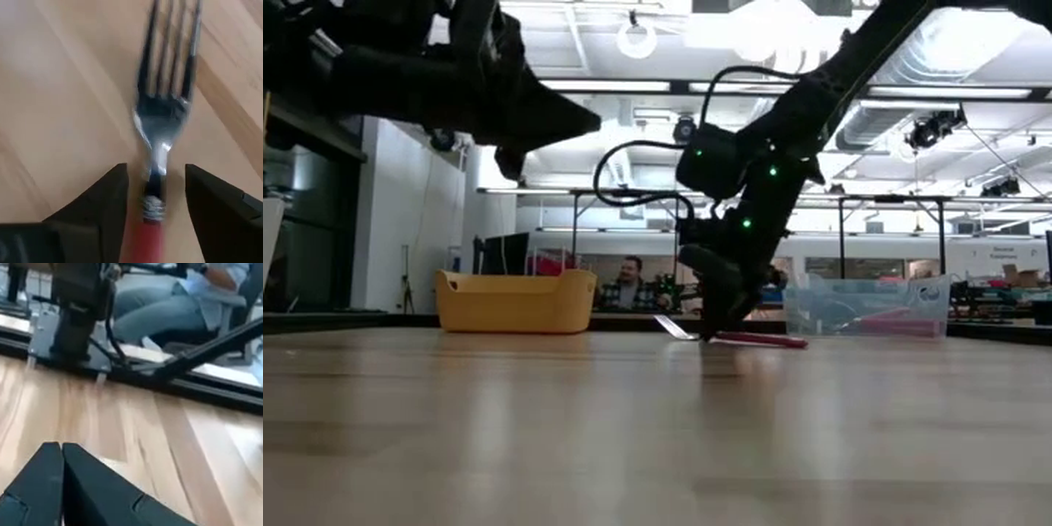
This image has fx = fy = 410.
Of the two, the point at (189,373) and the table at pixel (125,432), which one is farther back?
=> point at (189,373)
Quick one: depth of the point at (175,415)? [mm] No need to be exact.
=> 595
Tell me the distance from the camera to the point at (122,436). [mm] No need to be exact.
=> 506
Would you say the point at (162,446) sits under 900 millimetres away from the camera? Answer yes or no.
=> yes
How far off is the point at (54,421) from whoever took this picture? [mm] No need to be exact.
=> 484
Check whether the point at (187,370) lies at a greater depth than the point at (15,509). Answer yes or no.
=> yes
